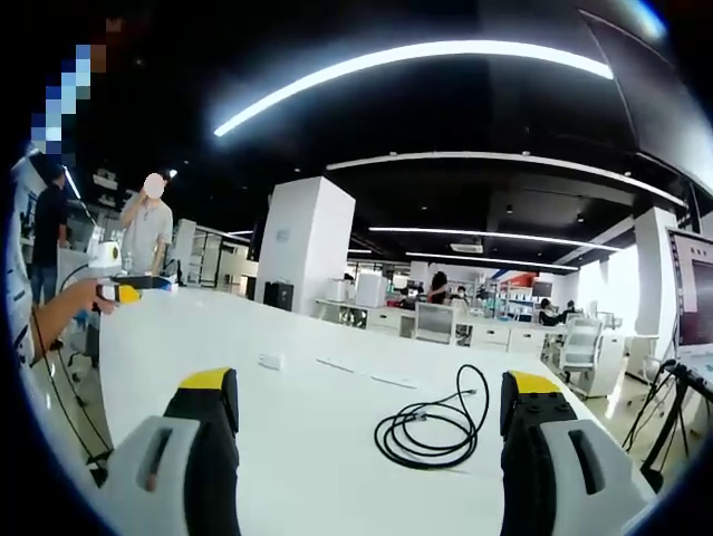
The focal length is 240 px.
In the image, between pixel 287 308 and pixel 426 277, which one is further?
pixel 426 277

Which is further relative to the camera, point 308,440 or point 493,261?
point 493,261

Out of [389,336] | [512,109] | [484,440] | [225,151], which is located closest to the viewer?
[484,440]

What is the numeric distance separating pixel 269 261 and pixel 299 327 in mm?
2725

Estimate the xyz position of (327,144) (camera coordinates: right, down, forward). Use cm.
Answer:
(-40.6, -165.4, 283.5)

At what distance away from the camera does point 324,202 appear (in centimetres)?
346.4

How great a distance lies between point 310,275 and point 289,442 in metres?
3.117

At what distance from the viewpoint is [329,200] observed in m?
3.580

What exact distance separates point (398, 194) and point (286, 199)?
193.7 cm

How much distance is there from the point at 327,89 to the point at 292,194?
6.267ft

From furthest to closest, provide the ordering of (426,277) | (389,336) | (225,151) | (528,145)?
1. (426,277)
2. (225,151)
3. (528,145)
4. (389,336)

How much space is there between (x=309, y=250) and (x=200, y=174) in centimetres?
288.1

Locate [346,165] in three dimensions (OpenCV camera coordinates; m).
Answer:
(-0.159, -1.493, 3.213)

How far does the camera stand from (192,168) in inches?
130.30

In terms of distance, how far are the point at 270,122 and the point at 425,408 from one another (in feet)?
10.390

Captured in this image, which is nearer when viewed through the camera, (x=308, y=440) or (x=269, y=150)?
(x=308, y=440)

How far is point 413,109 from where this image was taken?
2.043 m

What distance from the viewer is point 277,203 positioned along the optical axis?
12.049ft

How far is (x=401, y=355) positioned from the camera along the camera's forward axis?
2.568ft

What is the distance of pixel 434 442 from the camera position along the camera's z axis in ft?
0.886

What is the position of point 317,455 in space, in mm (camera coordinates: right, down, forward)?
(-55, 242, 231)

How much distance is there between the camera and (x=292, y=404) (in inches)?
14.23

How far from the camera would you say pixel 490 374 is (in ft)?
1.920
